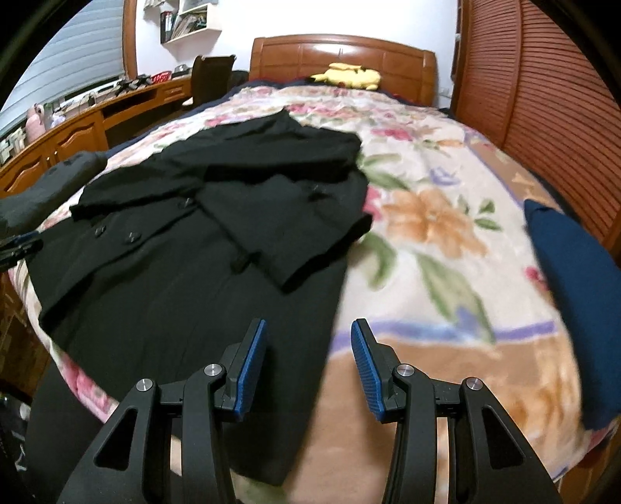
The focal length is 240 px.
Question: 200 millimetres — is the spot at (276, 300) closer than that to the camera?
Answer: Yes.

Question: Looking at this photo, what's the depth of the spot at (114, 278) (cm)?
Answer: 15.3 centimetres or so.

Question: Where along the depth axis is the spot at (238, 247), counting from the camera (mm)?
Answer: 193 millimetres.

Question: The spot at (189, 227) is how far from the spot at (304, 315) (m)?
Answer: The distance is about 0.137 metres.

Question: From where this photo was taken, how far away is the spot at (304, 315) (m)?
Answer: Around 0.153 metres.

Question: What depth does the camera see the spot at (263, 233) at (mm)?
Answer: It's about 196 millimetres away.

